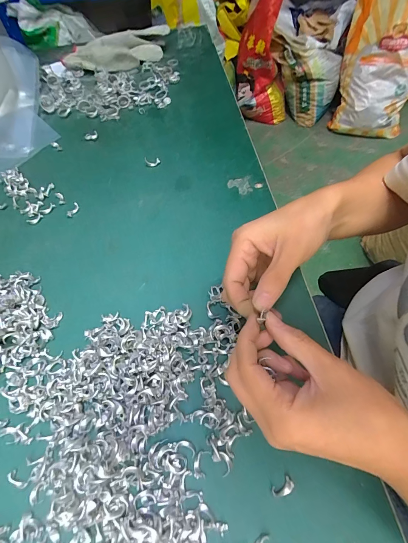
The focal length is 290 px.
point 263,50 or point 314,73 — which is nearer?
point 263,50

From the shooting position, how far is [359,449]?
0.156 meters

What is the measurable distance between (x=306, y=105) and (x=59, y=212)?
64.91 inches

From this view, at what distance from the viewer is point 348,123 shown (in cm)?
151.6

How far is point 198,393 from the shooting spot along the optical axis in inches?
10.51

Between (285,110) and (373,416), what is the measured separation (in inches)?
71.67

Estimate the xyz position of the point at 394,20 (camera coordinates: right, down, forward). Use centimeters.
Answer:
(83.1, -109.2, 127.8)

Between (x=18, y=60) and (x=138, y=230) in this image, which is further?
(x=18, y=60)

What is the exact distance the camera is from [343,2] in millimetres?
1538

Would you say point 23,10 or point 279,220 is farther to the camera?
point 23,10

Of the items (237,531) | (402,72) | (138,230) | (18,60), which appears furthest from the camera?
(402,72)

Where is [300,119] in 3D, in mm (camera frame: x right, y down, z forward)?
(539, -848, 1633)

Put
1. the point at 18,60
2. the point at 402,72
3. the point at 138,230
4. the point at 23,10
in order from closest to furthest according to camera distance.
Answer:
the point at 138,230 < the point at 18,60 < the point at 23,10 < the point at 402,72

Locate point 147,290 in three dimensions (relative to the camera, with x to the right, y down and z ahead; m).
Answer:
(-0.062, 0.021, 0.324)

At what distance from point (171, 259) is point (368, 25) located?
5.629ft

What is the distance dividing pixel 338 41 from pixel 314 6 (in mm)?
296

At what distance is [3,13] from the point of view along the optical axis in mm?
1226

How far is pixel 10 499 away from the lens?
23.3 cm

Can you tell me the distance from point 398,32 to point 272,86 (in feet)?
1.832

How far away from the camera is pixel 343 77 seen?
4.906 feet

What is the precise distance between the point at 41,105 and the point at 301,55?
144.2cm

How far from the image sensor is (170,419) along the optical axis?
0.256 metres

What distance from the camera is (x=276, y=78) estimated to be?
5.014 feet
